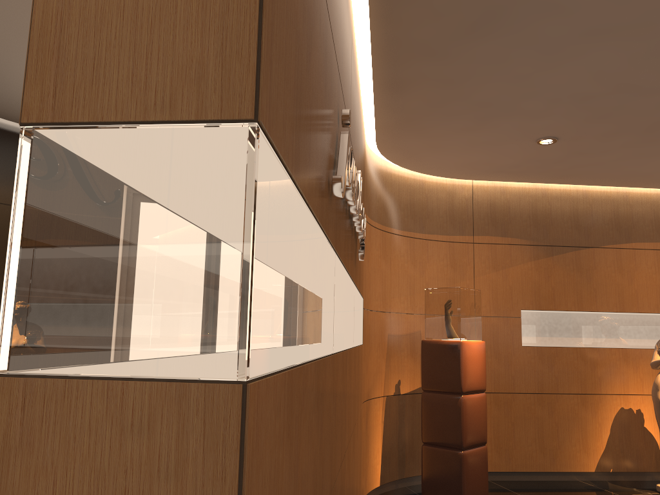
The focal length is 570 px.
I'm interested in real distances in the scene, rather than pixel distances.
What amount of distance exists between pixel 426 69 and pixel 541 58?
73cm

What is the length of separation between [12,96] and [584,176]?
221 inches

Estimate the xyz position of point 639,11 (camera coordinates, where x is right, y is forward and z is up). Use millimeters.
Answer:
(1692, 3129, 1293)

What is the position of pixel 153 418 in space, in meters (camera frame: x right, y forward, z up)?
(-0.26, 0.84, -0.25)

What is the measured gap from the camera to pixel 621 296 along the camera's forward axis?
659 cm

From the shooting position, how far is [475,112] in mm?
4579

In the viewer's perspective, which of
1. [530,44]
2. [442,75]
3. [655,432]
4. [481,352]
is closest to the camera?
[530,44]

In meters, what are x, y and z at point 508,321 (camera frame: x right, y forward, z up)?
(2.00, 6.43, -0.83)

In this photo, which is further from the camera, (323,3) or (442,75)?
(442,75)

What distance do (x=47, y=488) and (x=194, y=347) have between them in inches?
11.7

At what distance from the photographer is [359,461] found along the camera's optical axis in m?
4.57

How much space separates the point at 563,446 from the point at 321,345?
5478mm

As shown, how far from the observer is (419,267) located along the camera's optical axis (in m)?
6.27

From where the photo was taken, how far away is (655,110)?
4.46 metres

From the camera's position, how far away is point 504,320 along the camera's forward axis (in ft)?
21.1

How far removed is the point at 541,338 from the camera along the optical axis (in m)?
6.44

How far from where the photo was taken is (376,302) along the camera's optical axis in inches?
222

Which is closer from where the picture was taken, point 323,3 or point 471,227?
point 323,3

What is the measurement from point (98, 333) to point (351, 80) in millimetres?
2598

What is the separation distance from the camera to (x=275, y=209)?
1060 mm

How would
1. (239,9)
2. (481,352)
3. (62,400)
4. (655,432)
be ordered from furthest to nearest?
(655,432)
(481,352)
(239,9)
(62,400)

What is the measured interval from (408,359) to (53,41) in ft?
17.8

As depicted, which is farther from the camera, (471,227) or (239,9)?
(471,227)
